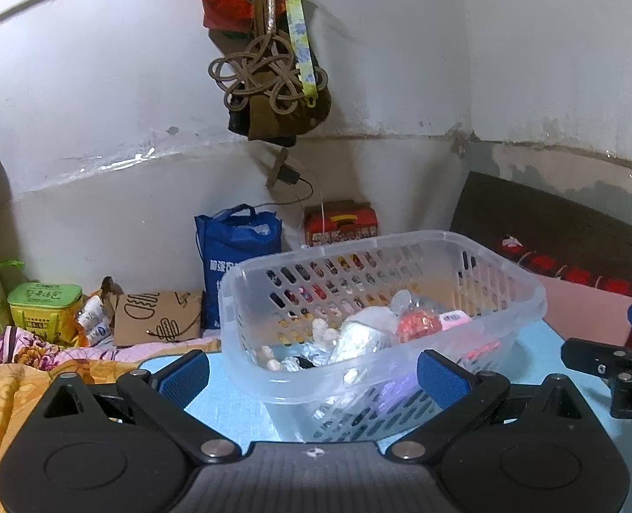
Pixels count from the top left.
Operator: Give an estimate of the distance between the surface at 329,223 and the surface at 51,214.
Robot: approx. 37.8 in
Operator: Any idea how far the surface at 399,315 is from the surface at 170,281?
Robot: approx. 35.4 in
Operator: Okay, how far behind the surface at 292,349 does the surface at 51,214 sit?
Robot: approx. 17.7 in
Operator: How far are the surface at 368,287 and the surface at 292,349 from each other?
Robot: approx. 4.6 in
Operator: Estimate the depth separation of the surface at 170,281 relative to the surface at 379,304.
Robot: approx. 24.6 in
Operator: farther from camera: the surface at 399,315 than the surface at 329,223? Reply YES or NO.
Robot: NO
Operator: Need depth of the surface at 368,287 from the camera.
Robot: approx. 15.1 in
